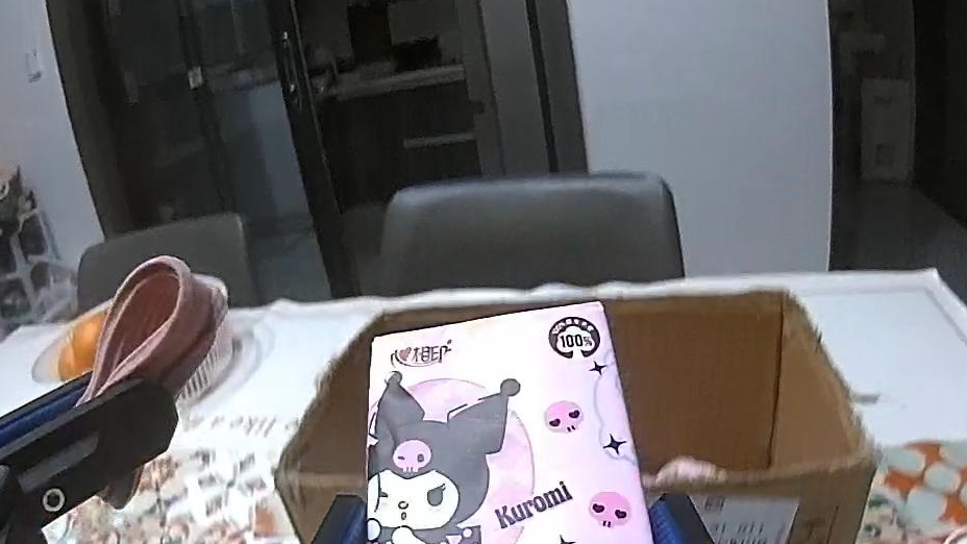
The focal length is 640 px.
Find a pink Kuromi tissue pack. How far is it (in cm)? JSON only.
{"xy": [507, 525], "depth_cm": 10.6}
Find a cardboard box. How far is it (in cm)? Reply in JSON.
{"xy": [727, 379], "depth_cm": 34.2}
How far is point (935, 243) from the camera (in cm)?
231.7
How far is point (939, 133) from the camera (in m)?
2.596
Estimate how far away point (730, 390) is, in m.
0.344
